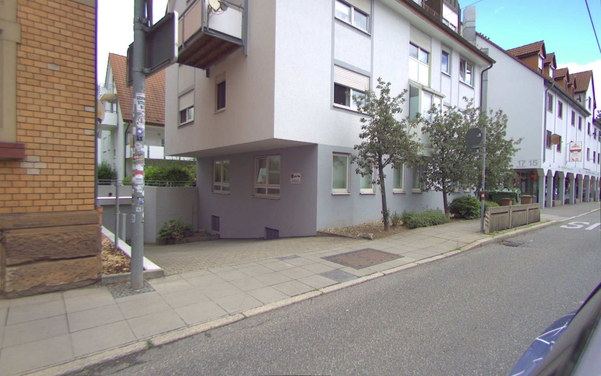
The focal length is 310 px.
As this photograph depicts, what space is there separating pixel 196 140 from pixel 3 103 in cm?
944

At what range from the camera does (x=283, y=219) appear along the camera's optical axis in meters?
11.4

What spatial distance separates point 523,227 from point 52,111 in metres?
13.7

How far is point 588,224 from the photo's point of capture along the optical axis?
1330cm

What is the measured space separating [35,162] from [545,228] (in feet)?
49.7

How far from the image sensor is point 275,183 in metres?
12.0

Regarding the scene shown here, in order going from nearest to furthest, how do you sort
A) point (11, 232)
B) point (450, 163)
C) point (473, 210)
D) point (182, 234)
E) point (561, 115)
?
point (11, 232), point (450, 163), point (473, 210), point (182, 234), point (561, 115)

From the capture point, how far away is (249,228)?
43.3 feet

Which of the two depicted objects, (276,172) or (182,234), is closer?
(276,172)

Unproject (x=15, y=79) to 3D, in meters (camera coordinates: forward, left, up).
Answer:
(3.84, 3.47, 1.25)

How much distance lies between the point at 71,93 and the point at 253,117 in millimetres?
5826

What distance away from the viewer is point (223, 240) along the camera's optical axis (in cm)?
1258

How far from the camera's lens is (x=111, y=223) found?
17.4 metres

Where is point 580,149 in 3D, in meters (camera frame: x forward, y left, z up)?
(27.08, -24.78, 2.90)

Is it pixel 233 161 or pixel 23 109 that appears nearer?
pixel 23 109

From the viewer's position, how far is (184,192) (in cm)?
1703

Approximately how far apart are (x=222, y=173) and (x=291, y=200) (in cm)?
862

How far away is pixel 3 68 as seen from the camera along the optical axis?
12.4ft

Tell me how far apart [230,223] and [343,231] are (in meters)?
6.56

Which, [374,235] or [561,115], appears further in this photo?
[561,115]

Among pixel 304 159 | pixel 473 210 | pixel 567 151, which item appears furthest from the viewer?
pixel 567 151

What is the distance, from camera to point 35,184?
3.98 meters

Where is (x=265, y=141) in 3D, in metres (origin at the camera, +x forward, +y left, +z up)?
(9.94, 0.99, 1.32)
